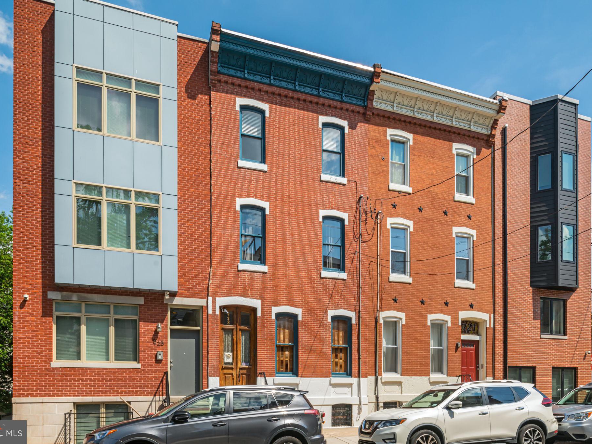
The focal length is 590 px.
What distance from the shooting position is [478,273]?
77.6ft

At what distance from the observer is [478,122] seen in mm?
24201

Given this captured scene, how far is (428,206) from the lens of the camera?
22714 millimetres

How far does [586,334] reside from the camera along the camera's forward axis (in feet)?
85.5

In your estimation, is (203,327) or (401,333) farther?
(401,333)

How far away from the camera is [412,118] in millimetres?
22753

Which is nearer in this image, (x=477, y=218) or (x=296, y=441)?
(x=296, y=441)

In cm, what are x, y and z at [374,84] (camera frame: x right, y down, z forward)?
(281, -495, 2128)

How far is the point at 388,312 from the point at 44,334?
11476mm

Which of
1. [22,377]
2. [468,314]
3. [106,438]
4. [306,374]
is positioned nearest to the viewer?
[106,438]

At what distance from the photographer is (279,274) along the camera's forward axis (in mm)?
19479

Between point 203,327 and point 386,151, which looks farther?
point 386,151

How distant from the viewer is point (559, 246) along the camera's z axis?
2450cm

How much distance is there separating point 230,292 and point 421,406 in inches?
278

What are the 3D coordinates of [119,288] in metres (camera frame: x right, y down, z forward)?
(-5.03, 1.90, 16.76)

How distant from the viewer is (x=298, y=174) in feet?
66.4

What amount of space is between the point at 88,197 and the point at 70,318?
11.2ft

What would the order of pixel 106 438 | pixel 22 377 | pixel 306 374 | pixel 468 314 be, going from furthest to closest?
pixel 468 314 → pixel 306 374 → pixel 22 377 → pixel 106 438

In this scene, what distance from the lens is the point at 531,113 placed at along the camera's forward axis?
2574 cm

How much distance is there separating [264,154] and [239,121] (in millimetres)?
1358

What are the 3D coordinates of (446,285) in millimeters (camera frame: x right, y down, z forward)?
(5788, 2427, 22756)

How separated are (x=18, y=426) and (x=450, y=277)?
51.2ft

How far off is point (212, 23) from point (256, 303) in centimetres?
891
